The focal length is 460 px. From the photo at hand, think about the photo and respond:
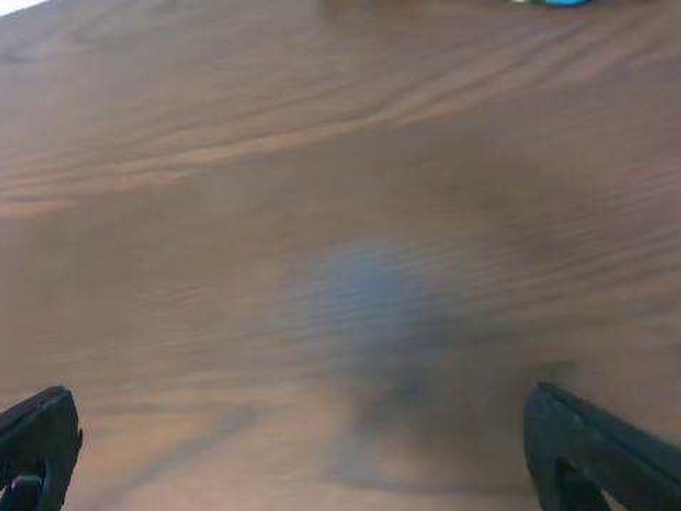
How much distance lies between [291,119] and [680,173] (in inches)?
9.68

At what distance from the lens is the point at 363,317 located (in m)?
0.263

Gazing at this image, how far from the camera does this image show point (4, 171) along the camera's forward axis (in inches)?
14.74

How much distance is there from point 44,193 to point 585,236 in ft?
1.272

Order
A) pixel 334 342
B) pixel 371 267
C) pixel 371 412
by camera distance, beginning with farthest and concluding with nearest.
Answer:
1. pixel 371 267
2. pixel 334 342
3. pixel 371 412

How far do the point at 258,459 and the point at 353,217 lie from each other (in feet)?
0.498

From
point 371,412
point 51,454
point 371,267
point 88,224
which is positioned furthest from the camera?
point 88,224

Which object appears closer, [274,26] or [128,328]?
[128,328]

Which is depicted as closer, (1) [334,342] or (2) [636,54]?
(1) [334,342]

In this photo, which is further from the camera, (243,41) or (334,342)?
(243,41)

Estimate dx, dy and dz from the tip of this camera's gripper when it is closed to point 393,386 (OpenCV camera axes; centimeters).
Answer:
(3.7, 3.3, 14.7)

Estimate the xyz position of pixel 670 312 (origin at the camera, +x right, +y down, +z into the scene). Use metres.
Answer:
(0.161, 0.028, 0.242)

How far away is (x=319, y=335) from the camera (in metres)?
0.261

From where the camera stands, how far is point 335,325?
0.861 ft

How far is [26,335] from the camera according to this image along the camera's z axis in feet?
0.943

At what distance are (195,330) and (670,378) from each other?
0.244 m

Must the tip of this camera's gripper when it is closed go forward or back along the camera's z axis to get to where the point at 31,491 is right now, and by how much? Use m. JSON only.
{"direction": "back", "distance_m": 0.017}

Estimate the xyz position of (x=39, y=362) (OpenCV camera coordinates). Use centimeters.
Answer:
(-19.4, 6.9, 27.6)

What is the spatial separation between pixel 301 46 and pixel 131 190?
0.622 feet

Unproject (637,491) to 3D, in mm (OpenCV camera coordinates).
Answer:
(42, 34, 70)

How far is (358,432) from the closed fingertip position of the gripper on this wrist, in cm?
15.0

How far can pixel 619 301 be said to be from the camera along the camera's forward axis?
0.248m

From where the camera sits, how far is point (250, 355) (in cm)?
26.0

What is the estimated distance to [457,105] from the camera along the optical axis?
0.330 meters

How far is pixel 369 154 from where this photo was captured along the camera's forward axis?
0.321 m

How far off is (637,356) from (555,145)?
0.444ft

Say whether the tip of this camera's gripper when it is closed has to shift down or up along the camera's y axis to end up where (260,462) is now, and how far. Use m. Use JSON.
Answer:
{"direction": "down", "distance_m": 0.071}
